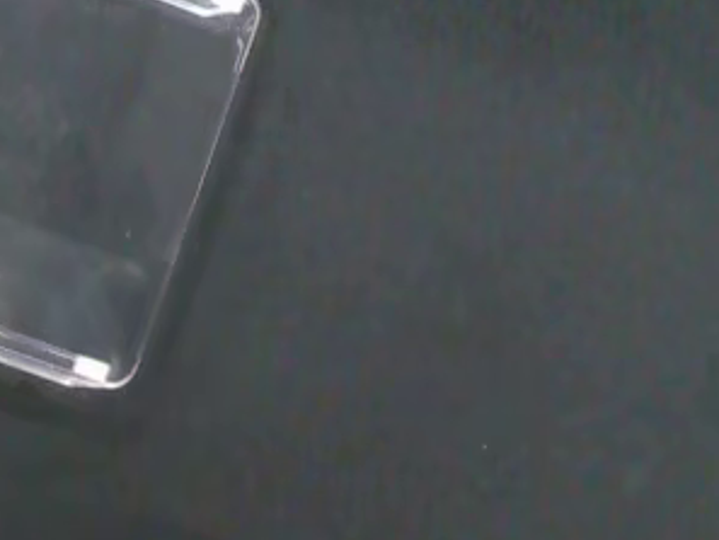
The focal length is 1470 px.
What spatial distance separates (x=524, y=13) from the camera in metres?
0.34

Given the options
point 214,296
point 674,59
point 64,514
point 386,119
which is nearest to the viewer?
point 64,514

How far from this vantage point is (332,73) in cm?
32.9

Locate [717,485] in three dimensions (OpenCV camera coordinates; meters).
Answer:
(0.076, 0.046, 0.322)

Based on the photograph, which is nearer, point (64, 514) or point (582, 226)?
point (64, 514)

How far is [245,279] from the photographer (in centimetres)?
31.0

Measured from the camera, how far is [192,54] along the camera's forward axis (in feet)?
1.05

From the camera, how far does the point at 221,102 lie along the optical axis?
319 mm

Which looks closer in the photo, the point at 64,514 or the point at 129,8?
the point at 64,514

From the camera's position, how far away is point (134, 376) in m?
0.30

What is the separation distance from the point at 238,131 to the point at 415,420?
0.07m

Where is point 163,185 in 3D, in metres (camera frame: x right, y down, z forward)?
(-0.041, -0.018, 0.310)

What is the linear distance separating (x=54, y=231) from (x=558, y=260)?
0.11 metres

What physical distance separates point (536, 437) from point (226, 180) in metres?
0.09

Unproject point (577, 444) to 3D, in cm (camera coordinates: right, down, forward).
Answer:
(4.6, 3.7, 31.7)

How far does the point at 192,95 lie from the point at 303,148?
1.05 inches

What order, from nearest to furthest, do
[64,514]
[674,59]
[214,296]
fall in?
[64,514]
[214,296]
[674,59]

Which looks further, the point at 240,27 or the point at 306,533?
the point at 240,27

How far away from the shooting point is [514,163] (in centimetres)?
33.3

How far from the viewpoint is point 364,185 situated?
0.32 metres

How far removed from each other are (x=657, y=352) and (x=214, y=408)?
0.324 feet

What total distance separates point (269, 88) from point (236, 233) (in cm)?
3.5

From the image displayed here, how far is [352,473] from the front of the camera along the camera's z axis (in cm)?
30.3
